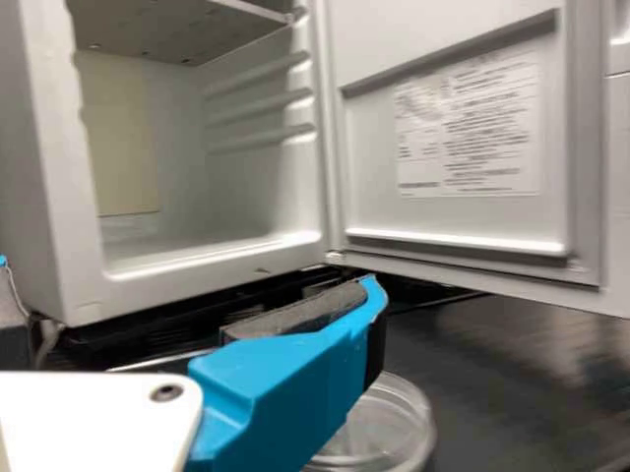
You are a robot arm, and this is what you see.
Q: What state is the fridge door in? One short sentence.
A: The fridge door is open.
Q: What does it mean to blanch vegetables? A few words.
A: boil briefly, then cool quickly
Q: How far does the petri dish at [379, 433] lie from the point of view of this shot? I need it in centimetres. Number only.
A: 24.8
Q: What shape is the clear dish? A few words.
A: round and shallow
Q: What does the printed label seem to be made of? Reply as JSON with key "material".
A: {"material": "paper"}
